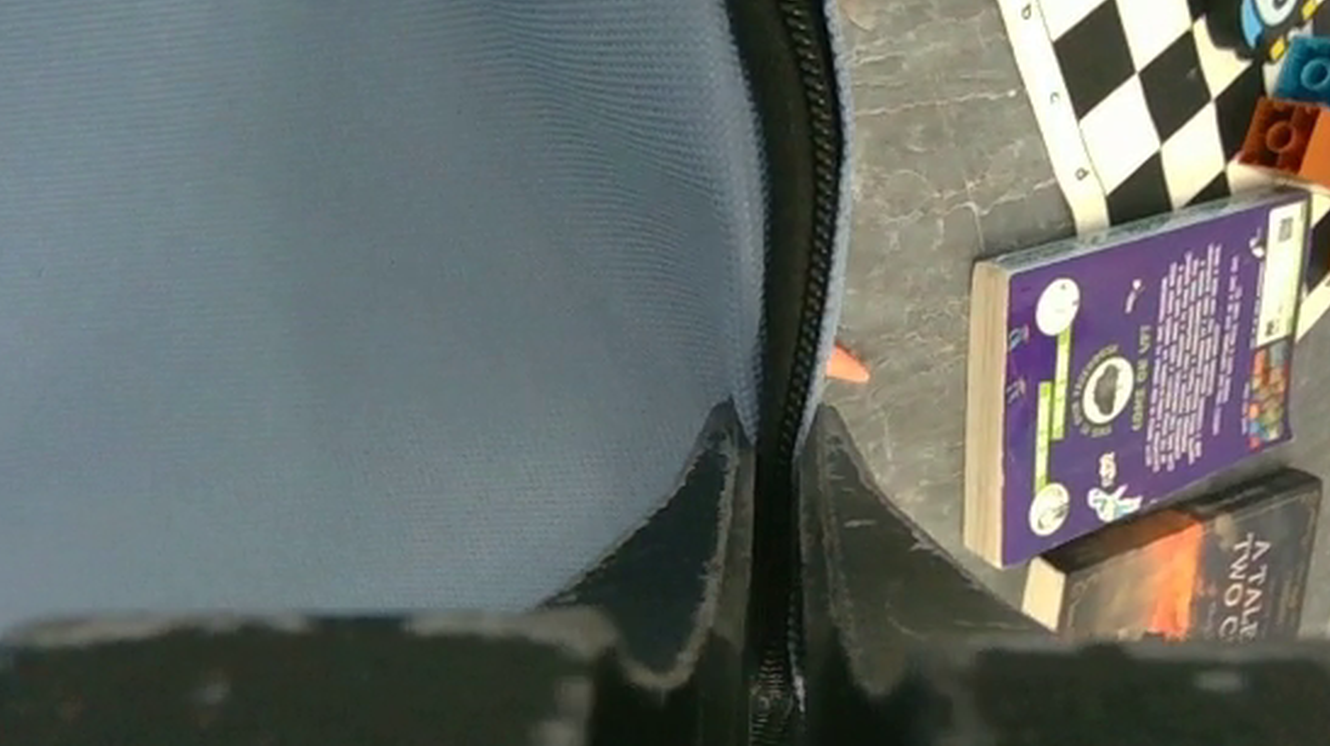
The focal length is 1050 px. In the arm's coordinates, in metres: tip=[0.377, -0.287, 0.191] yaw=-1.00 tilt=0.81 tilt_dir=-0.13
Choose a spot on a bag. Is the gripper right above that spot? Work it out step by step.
Bag: pixel (295, 164)
Where the gripper would land: (502, 259)
Gap right in the picture ≈ -0.036 m
Gap up in the picture ≈ 0.021 m
Picture right, in the arm's axes = (cos(yaw), sin(yaw)) = (cos(-1.00), sin(-1.00)) = (0.540, -0.841)
Picture up, in the arm's axes = (-sin(yaw), cos(yaw)) = (0.841, 0.540)
Move = gap right · picture right + gap up · picture up = -0.036 · (0.540, -0.841) + 0.021 · (0.841, 0.540) = (-0.002, 0.042) m
Goal = tip + move = (0.377, -0.287) + (-0.002, 0.042) = (0.375, -0.245) m
Length of the move = √((-0.002)² + 0.042²) = 0.042 m
Lined up (within 0.02 m)? 0.042 ≥ 0.02, so no
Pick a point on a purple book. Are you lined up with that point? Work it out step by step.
Purple book: pixel (1131, 321)
Where the gripper would land: (502, 259)
Gap right in the picture ≈ 0.277 m
Gap up in the picture ≈ -0.078 m
Picture right, in the arm's axes = (cos(yaw), sin(yaw)) = (cos(-1.00), sin(-1.00)) = (0.540, -0.841)
Picture up, in the arm's axes = (-sin(yaw), cos(yaw)) = (0.841, 0.540)
Move = gap right · picture right + gap up · picture up = 0.277 · (0.540, -0.841) + (-0.078) · (0.841, 0.540) = (0.084, -0.275) m
Goal = tip + move = (0.377, -0.287) + (0.084, -0.275) = (0.461, -0.562) m
Length of the move = √(0.084² + (-0.275)²) = 0.288 m
Lined up (within 0.02 m)? 0.288 ≥ 0.02, so no
